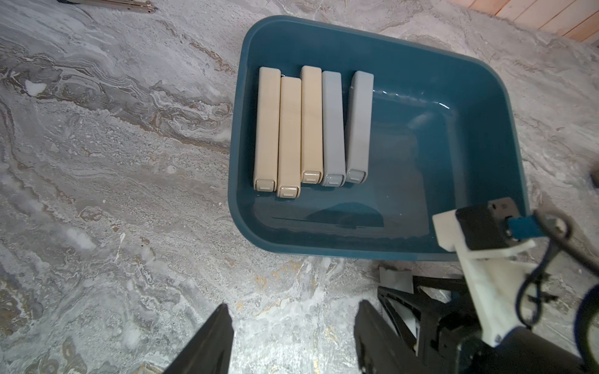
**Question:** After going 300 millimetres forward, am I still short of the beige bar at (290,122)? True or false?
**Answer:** False.

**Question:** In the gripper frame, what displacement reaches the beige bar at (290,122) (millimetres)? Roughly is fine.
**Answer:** 6 millimetres left, then 42 millimetres up, then 195 millimetres forward.

